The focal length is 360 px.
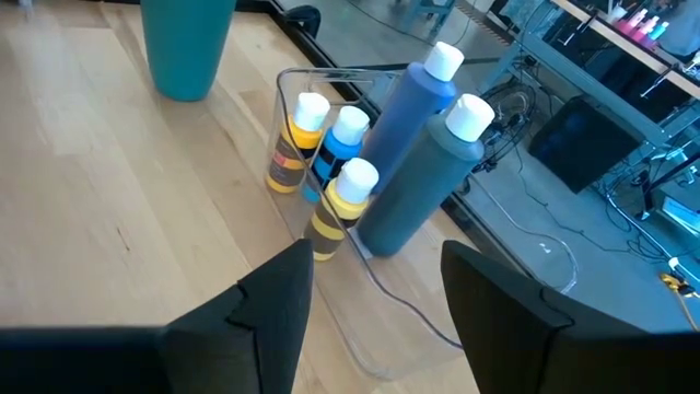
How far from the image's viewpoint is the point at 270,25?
22.14 inches

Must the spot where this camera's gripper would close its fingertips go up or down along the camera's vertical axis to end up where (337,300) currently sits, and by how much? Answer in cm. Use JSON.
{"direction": "down", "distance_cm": 7.1}

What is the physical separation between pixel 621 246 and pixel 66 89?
8.971 feet

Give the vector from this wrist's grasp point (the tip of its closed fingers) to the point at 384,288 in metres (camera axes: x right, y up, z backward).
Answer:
(0.022, -0.067, -0.214)

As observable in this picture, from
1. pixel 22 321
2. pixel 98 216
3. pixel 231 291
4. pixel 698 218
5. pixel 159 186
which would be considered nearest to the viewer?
pixel 231 291

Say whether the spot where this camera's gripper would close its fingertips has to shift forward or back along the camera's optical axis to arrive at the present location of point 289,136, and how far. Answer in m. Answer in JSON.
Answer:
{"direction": "forward", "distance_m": 0.168}

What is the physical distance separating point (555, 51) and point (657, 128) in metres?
0.824

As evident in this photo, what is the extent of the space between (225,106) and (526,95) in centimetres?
169.0

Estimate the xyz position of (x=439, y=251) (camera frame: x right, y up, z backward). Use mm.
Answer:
(97, -61, -379)

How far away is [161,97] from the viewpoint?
372mm

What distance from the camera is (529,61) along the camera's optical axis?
288.9 cm

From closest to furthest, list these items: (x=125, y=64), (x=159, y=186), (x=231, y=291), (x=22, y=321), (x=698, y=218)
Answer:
(x=231, y=291)
(x=22, y=321)
(x=159, y=186)
(x=125, y=64)
(x=698, y=218)

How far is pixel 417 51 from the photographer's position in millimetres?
3001

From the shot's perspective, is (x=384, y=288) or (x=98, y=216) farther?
(x=384, y=288)

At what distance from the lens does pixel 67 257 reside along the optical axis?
241 mm

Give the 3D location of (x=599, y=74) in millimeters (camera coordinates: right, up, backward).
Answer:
(1709, 807, -2391)

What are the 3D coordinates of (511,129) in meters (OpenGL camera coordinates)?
(0.789, 0.311, -1.714)

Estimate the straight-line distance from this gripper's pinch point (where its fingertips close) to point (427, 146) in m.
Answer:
0.167

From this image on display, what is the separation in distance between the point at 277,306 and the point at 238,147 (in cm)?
32.3

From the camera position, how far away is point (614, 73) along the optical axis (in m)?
2.329

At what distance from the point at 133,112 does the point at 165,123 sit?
3.1 cm

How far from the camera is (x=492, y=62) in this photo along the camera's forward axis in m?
3.540

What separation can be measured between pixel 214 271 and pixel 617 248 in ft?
8.474

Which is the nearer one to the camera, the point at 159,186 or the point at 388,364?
the point at 388,364

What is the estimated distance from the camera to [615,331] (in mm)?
57

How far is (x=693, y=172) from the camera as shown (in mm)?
2680

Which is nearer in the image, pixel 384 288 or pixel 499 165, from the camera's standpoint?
pixel 384 288
